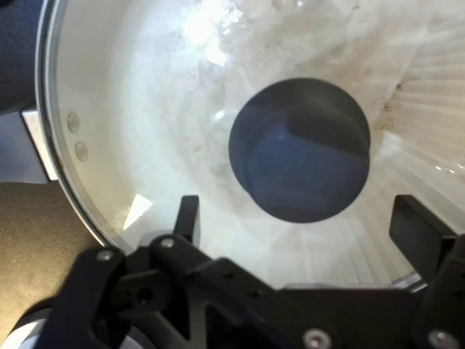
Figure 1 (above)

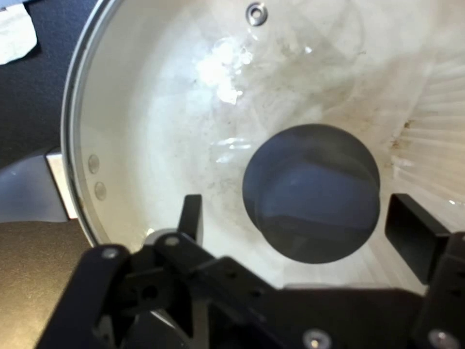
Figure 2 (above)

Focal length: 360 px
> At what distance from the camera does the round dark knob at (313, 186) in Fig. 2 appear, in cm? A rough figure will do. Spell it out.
Fifteen centimetres
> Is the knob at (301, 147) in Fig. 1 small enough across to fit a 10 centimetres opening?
Yes
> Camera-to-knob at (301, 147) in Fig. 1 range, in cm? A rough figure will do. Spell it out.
Fourteen centimetres
